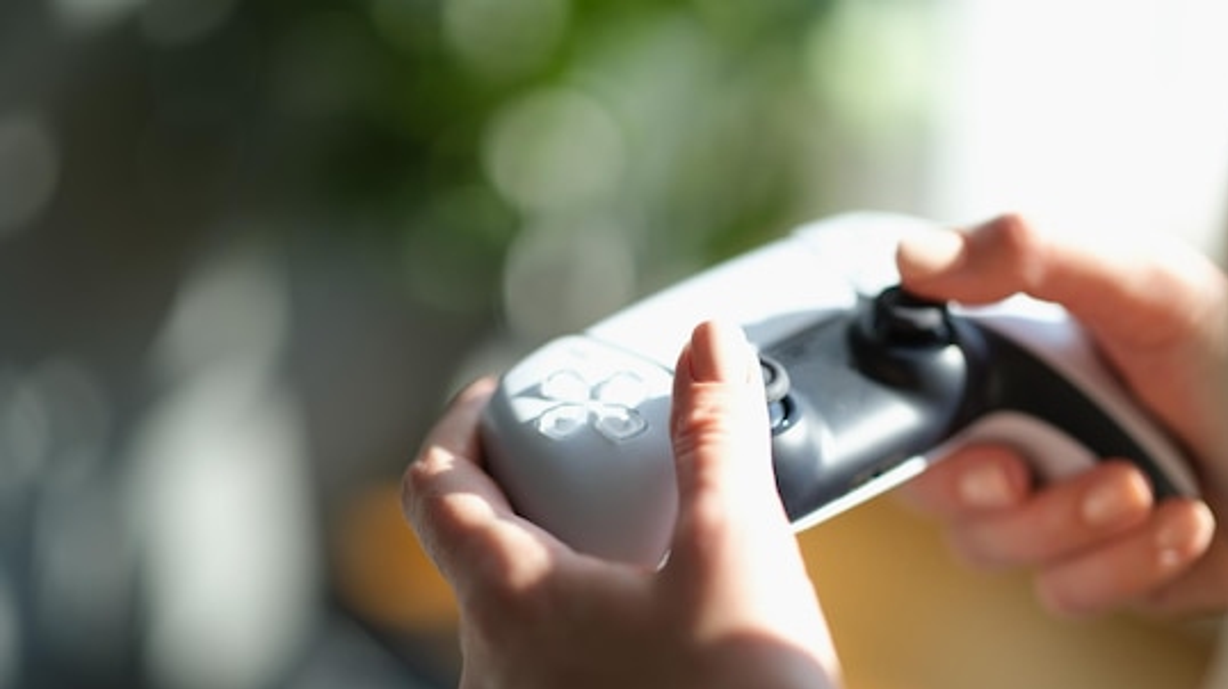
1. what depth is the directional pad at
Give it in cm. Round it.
52 cm
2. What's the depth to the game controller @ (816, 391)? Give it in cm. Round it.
55 cm
